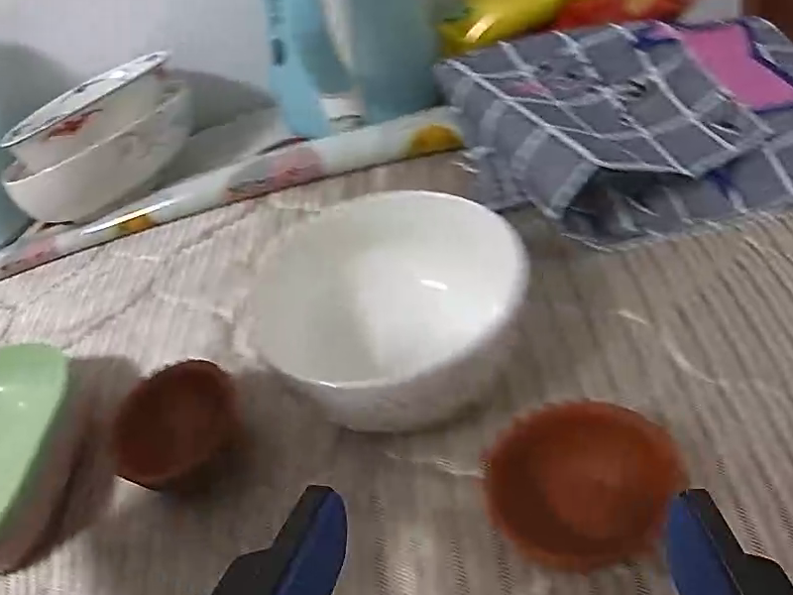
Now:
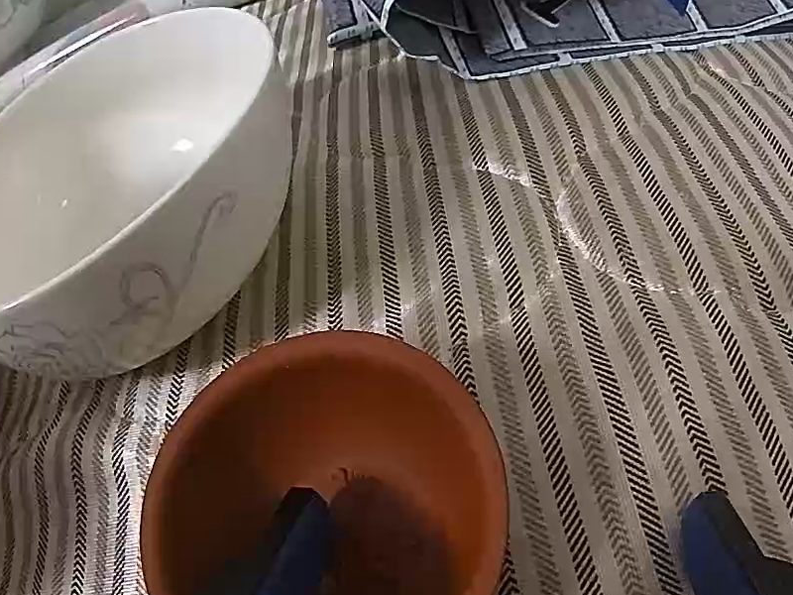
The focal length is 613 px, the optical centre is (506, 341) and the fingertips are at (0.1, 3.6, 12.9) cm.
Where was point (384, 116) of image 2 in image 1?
[544, 271]
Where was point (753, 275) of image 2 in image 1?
[779, 375]
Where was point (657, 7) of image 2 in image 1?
[711, 193]
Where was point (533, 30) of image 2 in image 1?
[634, 214]
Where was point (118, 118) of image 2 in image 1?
[382, 261]
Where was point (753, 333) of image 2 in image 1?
[782, 408]
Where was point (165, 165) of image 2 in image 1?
[428, 298]
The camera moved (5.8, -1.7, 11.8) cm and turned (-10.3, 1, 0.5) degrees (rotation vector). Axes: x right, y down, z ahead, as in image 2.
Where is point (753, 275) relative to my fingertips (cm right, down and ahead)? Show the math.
Same point in image 1: (779, 375)
Lens distortion: too large to triangulate
Depth by eye ≈ 15.4 cm
Right of the camera ≈ 6.6 cm
Down from the camera ≈ -1.8 cm
From the fingertips = (right, down, depth) - fingertips = (6.6, -1.8, 15.4) - (0.1, 3.6, 12.9) = (6.5, -5.4, 2.5) cm
Would the fingertips close on that exact spot? no
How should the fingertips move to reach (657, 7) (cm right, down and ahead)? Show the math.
Same point in image 1: (711, 193)
Lens distortion: too large to triangulate
Depth by eye ≈ 22.1 cm
Right of the camera ≈ 6.3 cm
Down from the camera ≈ -13.9 cm
From the fingertips = (right, down, depth) - fingertips = (6.3, -13.9, 22.1) - (0.1, 3.6, 12.9) = (6.2, -17.5, 9.2) cm
Would the fingertips close on that exact spot? no
